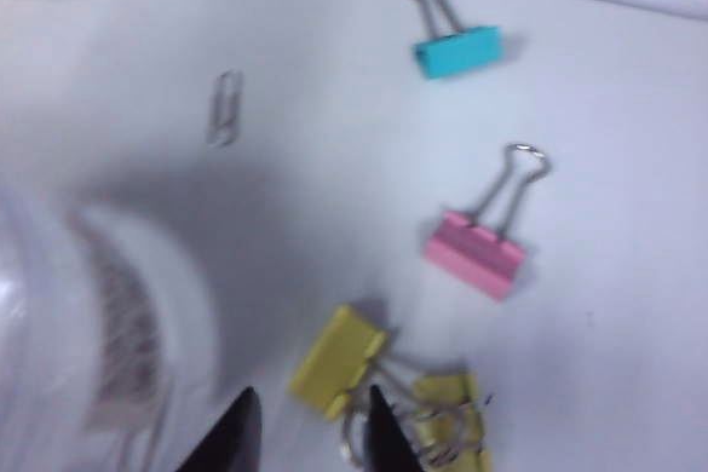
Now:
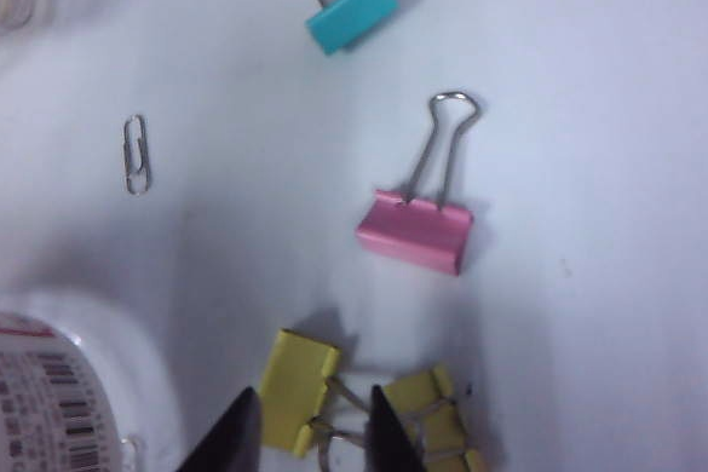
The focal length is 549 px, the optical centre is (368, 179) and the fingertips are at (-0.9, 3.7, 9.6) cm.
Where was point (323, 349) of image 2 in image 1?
[371, 332]
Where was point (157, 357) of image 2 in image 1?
[208, 298]
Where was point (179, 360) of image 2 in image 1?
[229, 306]
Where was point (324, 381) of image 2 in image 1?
[364, 361]
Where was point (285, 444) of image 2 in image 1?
[320, 404]
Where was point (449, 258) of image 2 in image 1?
[497, 284]
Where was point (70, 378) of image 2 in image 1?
[139, 296]
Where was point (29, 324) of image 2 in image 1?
[88, 234]
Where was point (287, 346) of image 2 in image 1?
[345, 321]
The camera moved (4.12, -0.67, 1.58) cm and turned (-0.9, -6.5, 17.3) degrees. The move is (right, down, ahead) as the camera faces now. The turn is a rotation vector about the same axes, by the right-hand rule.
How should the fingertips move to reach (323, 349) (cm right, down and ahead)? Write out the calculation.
Same point in image 1: (371, 332)
Lens distortion: small
Corrected for the turn = (371, 332) rotated by (0.9, 6.5, -17.3) degrees = (477, 307)
Shift in x = 477 - 323 = 154 px
Pixels from centre = 477 - 368 = 109 px
Depth = (focal length * move right - pixels from centre * move ahead) / shift = (549 * 4.12 - 109 * 1.58) / 154 = (2261.88 - 172.22) / 154 = 2089.66 / 154 = 13.6 cm
Right of the camera = (x - centre x) * depth / focal length = (323 - 368) * 13.6 / 549 = -1.1 cm
Down from the camera = (y - centre y) * depth / focal length = (349 - 179) * 13.6 / 549 = 4.2 cm
From the fingertips = (right, down, depth) - fingertips = (-1.1, 4.2, 13.6) - (-0.9, 3.7, 9.6) = (-0.2, 0.5, 4.0) cm
Would closing now pinch that exact spot? no
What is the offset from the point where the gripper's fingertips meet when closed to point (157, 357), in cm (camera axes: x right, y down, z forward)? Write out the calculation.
Same point in image 1: (208, 298)
Lens distortion: small
Corrected for the turn = (208, 298) rotated by (0.9, 6.5, -17.3) degrees = (313, 318)
Shift in x = 313 - 157 = 156 px
Pixels from centre = 313 - 368 = -55 px
Depth = (focal length * move right - pixels from centre * move ahead) / shift = (549 * 4.12 - (-55) * 1.58) / 156 = (2261.88 - (-86.9)) / 156 = 2348.78 / 156 = 15.1 cm
Right of the camera = (x - centre x) * depth / focal length = (157 - 368) * 15.1 / 549 = -5.8 cm
Down from the camera = (y - centre y) * depth / focal length = (357 - 179) * 15.1 / 549 = 4.9 cm
From the fingertips = (right, down, depth) - fingertips = (-5.8, 4.9, 15.1) - (-0.9, 3.7, 9.6) = (-4.9, 1.2, 5.5) cm
Would closing now pinch that exact spot? no
